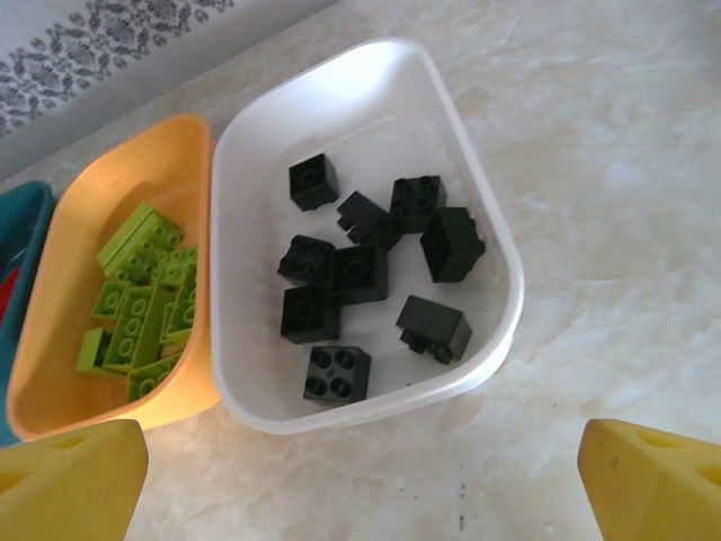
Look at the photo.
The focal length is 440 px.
Taking depth into account, the spot at pixel (273, 383) and the spot at pixel (619, 275) are 7.9 in apart.
The z-distance from the camera to the spot at pixel (475, 29) is 14.2 in.
The spot at pixel (492, 432) is at a depth of 8.9 in.
The range from the camera to the spot at pixel (480, 159) is 11.9 in.
The depth of the spot at pixel (619, 275) is 9.2 in.
